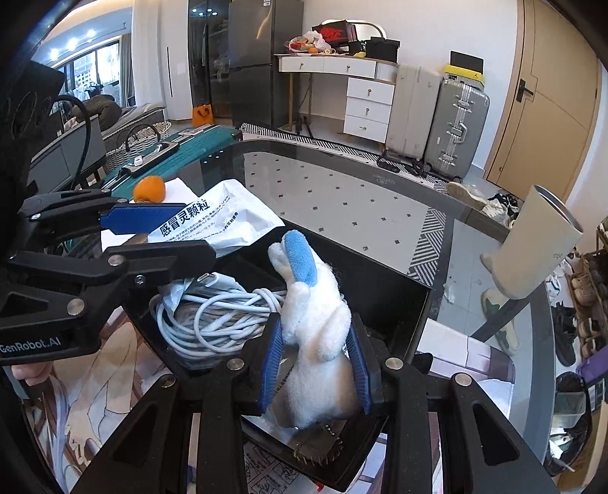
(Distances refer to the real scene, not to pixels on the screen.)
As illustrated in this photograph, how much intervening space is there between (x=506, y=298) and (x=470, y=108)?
4.825 ft

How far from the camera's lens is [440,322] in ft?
0.641

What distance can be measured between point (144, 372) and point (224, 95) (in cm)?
271.9

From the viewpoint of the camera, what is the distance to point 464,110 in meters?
1.011

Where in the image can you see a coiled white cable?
(213, 315)

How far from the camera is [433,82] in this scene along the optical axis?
1.012 metres

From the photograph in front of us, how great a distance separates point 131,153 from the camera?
0.607m

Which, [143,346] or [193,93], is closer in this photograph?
[143,346]

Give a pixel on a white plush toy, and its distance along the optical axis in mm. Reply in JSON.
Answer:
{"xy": [315, 327], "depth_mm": 104}

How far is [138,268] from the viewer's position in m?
0.075

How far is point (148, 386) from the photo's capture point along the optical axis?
0.133 metres

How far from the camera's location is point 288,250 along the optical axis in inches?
4.88

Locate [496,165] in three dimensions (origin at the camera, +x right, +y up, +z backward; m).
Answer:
(1.590, 0.863, -1.449)

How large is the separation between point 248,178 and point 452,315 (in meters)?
0.354

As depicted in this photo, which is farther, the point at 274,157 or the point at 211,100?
the point at 211,100

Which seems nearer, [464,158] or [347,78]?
[464,158]

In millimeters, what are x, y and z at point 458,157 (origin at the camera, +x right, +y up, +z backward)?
(974, 725, -1253)

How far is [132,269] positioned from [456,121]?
5.579 ft

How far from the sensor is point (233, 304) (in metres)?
0.129
